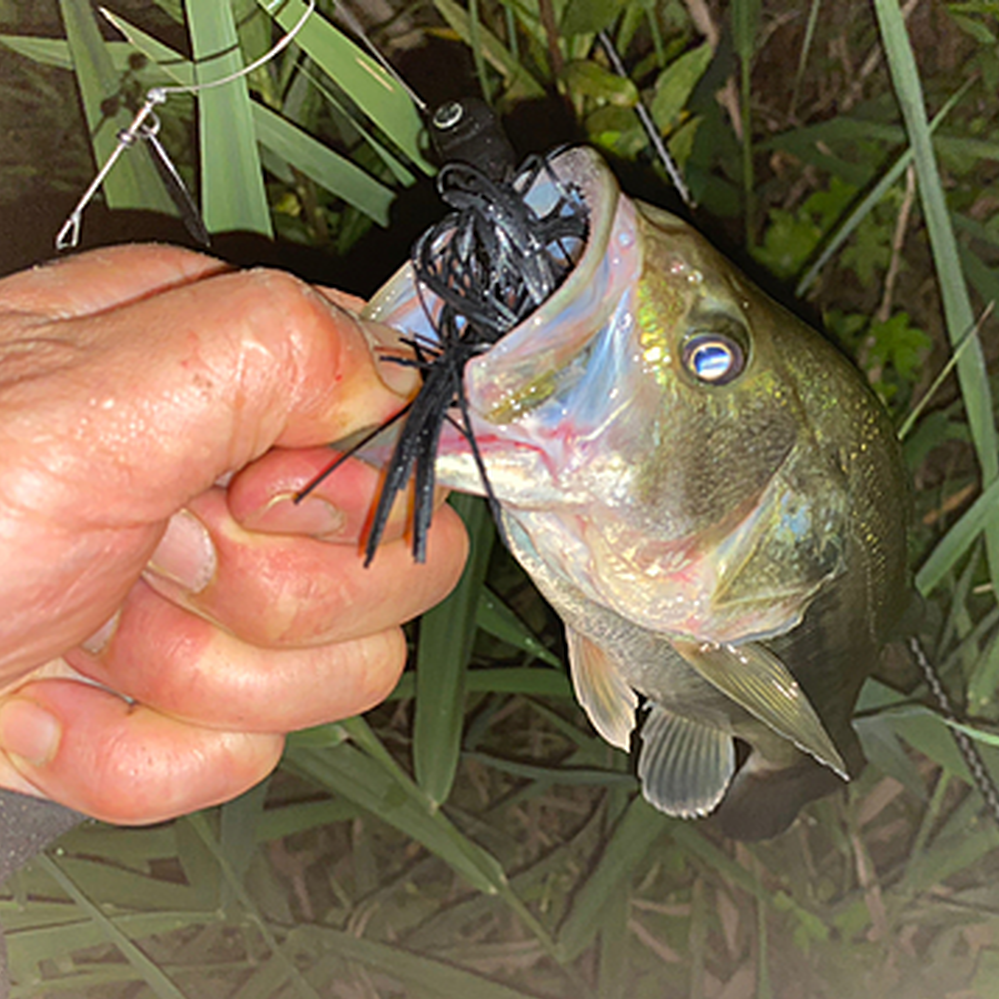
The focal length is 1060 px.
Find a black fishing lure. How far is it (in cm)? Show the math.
Position in the image: (468, 298)
Edges: (367, 561), (491, 113)
Size in the image = sqrt((491 - 367)^2 + (561 - 113)^2) = 465 px
Real size ≈ 7.8 cm
Depth = focal length * real size / size in the image = 1060 * 7.8 / 465 = 17.8 cm
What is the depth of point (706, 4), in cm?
39.1
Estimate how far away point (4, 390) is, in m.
0.173
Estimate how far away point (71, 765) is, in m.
0.261
